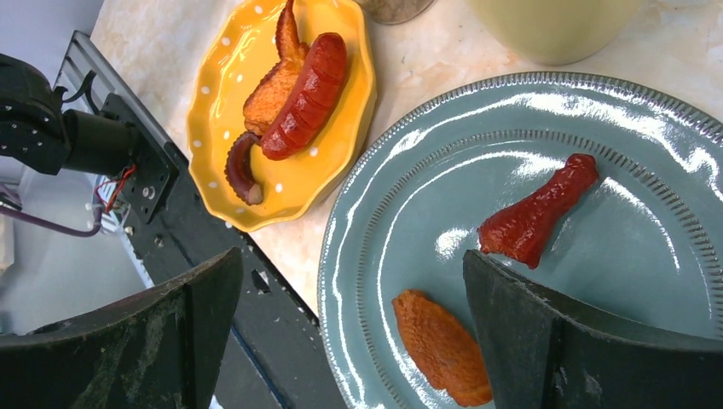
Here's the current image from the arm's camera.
<question>Which one is more distant from the lens: the sausage at (x=538, y=214) or the spot at pixel (x=104, y=54)? Tell me briefly. Answer skip if you can't see it.</question>
<answer>That would be the spot at pixel (x=104, y=54).</answer>
<question>What is the direct line distance between the spot at pixel (x=308, y=151) and the grey plate at (x=477, y=170)? Tell me briefly. Answer skip if you can't see it.</question>
<answer>roughly 0.124 m</answer>
<question>Distance of the spot at pixel (x=591, y=89) from the lens? Tell me briefly.</question>
<answer>0.165 m, roughly.</answer>
<question>How far into the scene is the yellow plate, counting from the camera? Tell me briefly. Answer skip if you can't see it.</question>
<answer>0.333 m from the camera.</answer>
